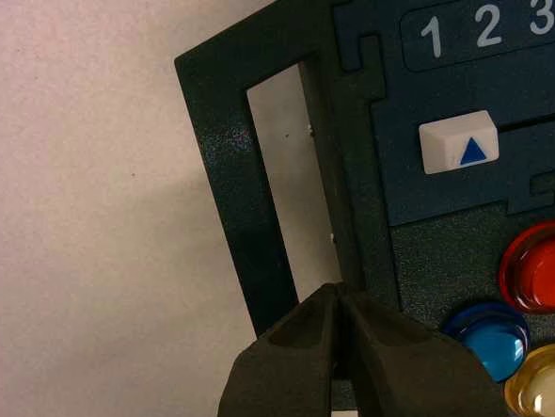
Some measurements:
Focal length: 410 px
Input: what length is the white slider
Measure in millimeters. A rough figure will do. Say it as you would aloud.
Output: twenty millimetres
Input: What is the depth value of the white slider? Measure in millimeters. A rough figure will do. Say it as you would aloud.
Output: one hundred eight millimetres
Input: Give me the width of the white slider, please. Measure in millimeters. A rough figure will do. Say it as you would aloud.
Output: fourteen millimetres
